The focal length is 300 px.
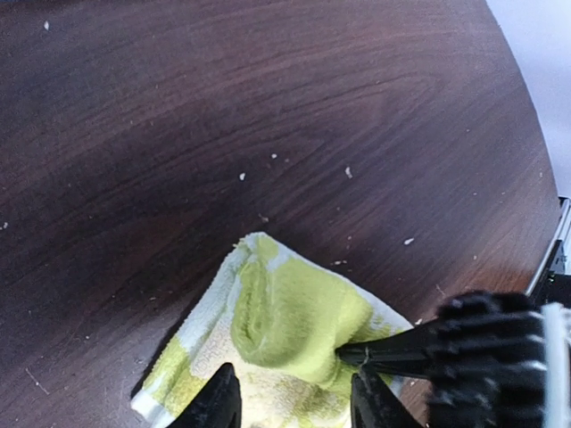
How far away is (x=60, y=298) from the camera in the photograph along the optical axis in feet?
0.38

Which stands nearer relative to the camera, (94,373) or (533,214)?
(94,373)

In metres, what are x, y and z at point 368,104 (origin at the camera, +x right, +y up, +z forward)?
(0.051, 0.081, 0.190)

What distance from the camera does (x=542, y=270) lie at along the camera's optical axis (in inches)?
12.63

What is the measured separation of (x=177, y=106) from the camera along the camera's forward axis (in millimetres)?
140

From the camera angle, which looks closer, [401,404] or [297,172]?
[401,404]

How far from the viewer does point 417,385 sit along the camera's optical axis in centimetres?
21.1

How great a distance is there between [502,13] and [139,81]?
0.48 meters

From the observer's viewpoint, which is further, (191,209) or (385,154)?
(385,154)

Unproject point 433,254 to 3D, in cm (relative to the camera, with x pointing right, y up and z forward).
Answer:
(10.8, -2.4, 21.4)

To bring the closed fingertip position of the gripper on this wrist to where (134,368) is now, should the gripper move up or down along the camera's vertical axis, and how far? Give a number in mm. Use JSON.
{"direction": "down", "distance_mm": 22}

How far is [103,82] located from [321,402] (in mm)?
217

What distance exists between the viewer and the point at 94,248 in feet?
0.40

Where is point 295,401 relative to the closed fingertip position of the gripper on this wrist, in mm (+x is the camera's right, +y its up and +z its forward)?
(0, -49, 58)

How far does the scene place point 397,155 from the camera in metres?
0.20

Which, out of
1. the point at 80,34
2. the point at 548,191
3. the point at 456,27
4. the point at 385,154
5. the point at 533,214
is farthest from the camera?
the point at 548,191

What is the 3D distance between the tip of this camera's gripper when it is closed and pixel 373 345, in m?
0.06

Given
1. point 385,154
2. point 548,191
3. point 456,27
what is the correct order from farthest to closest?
point 548,191, point 456,27, point 385,154

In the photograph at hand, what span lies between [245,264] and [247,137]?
0.07 meters

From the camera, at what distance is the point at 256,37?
0.515 ft

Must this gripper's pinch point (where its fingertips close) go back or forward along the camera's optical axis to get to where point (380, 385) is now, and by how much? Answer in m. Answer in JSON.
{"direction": "back", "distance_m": 0.018}

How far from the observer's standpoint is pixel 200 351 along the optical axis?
137mm

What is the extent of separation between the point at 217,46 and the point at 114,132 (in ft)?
0.24

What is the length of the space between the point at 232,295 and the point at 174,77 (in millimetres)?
119

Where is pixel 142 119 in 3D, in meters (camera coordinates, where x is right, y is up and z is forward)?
(-0.076, 0.052, 0.133)

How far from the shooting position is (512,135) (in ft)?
0.93

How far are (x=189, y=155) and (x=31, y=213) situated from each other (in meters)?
0.09
